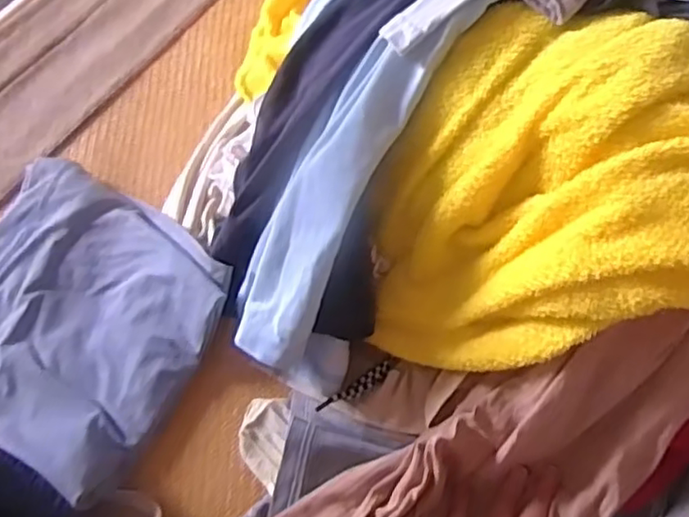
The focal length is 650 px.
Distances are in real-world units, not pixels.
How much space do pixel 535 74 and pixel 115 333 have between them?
383 mm

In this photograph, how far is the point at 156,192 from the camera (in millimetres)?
618

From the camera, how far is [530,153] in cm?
37.0

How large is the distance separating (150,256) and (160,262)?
0.016m

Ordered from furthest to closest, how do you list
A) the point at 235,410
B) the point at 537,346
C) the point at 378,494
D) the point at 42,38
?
the point at 42,38
the point at 235,410
the point at 378,494
the point at 537,346

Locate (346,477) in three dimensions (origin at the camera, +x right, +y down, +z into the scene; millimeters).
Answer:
(4, 151, 476)

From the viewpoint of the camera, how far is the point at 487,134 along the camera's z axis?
387 mm

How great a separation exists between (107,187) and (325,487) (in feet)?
1.043

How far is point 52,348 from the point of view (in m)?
0.554

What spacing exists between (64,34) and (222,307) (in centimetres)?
37.1

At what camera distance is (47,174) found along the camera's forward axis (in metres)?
0.602

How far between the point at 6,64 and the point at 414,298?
0.496 meters

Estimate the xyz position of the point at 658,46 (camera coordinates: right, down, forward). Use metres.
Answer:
(0.177, -0.120, 0.340)

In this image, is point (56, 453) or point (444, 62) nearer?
point (444, 62)

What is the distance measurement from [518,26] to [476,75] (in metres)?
0.042

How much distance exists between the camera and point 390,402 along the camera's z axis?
19.43 inches

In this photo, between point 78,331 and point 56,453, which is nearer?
point 56,453

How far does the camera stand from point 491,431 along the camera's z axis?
1.471 ft

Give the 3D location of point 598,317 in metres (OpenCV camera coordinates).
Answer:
(0.141, 0.032, 0.353)

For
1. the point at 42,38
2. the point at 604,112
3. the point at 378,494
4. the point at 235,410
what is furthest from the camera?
the point at 42,38

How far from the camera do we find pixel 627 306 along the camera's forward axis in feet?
1.116

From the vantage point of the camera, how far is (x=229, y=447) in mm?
522

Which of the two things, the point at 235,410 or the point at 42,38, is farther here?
the point at 42,38
